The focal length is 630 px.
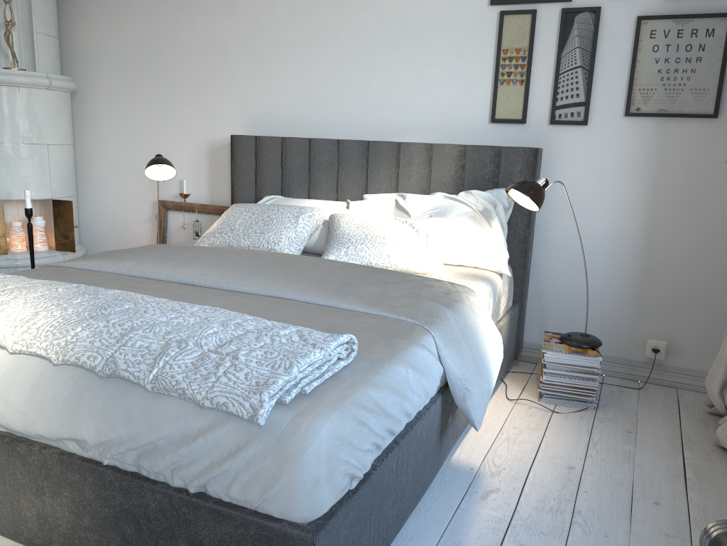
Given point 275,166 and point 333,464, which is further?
point 275,166

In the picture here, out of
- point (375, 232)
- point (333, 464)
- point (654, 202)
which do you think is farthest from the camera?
point (654, 202)

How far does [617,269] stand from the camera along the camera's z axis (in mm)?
2941

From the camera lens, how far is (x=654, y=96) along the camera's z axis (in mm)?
2738

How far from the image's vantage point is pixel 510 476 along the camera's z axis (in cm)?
205

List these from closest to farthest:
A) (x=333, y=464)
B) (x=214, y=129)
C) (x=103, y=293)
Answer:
(x=333, y=464), (x=103, y=293), (x=214, y=129)

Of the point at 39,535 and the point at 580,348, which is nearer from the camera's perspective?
the point at 39,535

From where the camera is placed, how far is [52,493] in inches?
58.1

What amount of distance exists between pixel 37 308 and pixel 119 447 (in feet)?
1.62

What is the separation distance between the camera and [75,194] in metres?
4.00

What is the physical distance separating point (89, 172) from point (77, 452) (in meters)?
3.19

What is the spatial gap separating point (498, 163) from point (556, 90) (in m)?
0.42

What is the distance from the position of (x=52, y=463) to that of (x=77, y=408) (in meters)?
0.21

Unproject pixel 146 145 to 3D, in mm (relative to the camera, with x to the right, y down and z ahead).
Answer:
(-1359, -871, 3944)

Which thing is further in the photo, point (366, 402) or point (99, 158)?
point (99, 158)

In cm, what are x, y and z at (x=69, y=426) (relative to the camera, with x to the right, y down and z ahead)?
(-64, 31, 136)

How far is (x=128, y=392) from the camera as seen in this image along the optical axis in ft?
4.39

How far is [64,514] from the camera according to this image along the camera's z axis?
4.84 ft

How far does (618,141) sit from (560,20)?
0.60m

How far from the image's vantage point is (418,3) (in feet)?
10.1

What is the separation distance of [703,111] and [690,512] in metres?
1.68

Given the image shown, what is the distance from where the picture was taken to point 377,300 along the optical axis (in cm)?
195

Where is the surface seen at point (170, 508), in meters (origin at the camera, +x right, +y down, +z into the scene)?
(-0.41, 0.47, 1.33)
